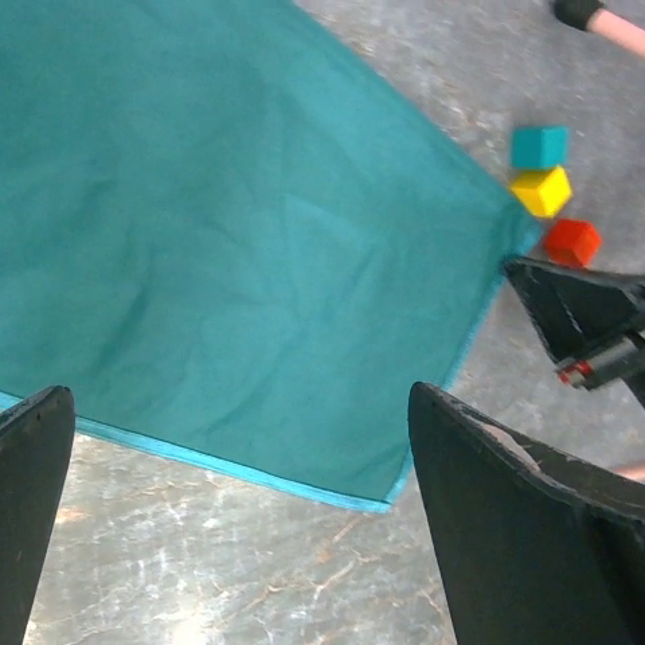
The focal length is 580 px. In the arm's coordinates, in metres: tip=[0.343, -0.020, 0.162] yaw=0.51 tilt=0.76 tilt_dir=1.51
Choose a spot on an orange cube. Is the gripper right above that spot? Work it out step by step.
Orange cube: at (570, 245)
Spot straight below the gripper: (93, 290)
Gap right in the picture: about 0.342 m
Gap up in the picture: about 0.001 m
Picture right, in the arm's axes = (cos(yaw), sin(yaw)) = (cos(0.51), sin(0.51)) = (0.873, 0.488)
Picture up, in the arm's axes = (-sin(yaw), cos(yaw)) = (-0.488, 0.873)
Move = gap right * picture right + gap up * picture up = 0.342 * (0.873, 0.488) + 0.001 * (-0.488, 0.873) = (0.298, 0.168) m
New position = tip + move = (0.343, -0.020) + (0.298, 0.168) = (0.641, 0.148) m
Length of the move = sqrt(0.298^2 + 0.168^2) = 0.342 m
Lined up (within 0.02 m)? 0.342 >= 0.02, so no
